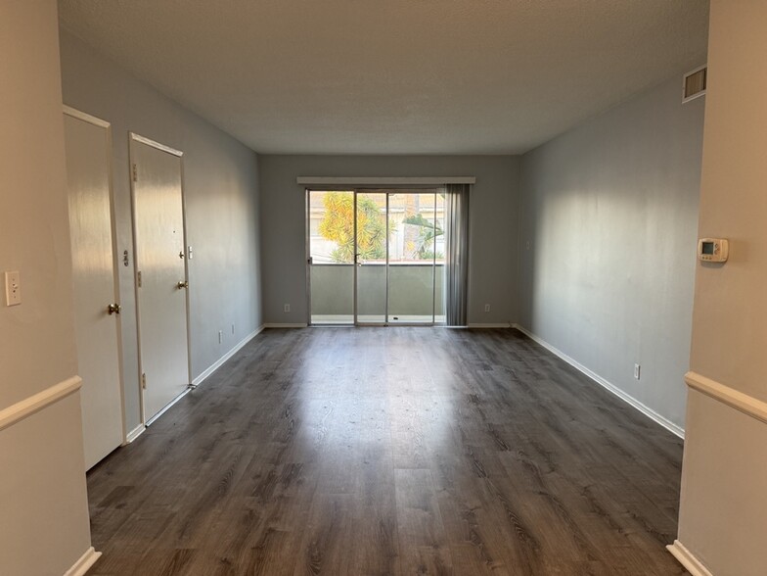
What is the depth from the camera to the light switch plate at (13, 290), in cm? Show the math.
Edge pixels: (11, 271), (13, 306)
Actual span across the line of sight ≈ 11.8 cm
Span in the image = sqrt((13 - 11)^2 + (306 - 271)^2) = 35 px
Focal length ≈ 500 px
Depth = focal length * actual span / span in the image = 500 * 11.8 / 35 = 168.6 cm
